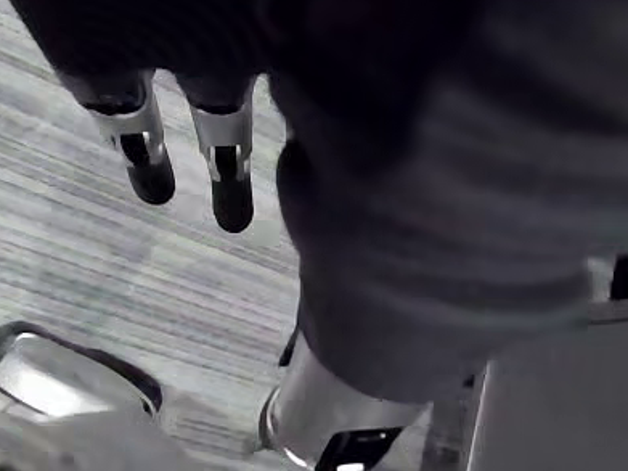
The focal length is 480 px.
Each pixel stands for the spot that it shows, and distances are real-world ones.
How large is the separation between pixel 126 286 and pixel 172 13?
1.734 ft

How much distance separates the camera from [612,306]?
35.1 centimetres

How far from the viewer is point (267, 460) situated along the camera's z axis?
1.904 feet

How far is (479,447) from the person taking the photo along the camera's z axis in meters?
0.402

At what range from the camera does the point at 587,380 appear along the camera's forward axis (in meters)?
0.345

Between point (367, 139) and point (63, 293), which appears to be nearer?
point (367, 139)

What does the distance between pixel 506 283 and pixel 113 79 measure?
0.276ft

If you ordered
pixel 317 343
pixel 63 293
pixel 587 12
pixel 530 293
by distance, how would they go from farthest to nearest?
pixel 63 293 → pixel 317 343 → pixel 530 293 → pixel 587 12

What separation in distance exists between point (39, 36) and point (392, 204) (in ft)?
0.233

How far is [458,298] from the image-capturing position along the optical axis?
0.069 meters

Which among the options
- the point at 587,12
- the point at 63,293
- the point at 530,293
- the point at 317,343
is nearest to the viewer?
the point at 587,12

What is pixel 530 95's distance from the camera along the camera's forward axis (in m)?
0.049

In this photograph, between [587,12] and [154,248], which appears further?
[154,248]

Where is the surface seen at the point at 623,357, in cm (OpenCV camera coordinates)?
(20.8, 8.3, 32.8)

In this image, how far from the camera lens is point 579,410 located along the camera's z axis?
340mm

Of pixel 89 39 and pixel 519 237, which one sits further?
pixel 89 39

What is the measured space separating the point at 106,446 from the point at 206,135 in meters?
0.118

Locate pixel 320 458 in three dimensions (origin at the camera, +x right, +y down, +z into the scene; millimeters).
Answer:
(2, 66, 137)

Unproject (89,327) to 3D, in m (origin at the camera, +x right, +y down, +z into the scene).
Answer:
(-0.253, 0.104, 0.530)

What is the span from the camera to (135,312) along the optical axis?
0.554 m

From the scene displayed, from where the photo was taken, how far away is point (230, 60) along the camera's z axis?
0.277 ft

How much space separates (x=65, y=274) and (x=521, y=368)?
0.474 m
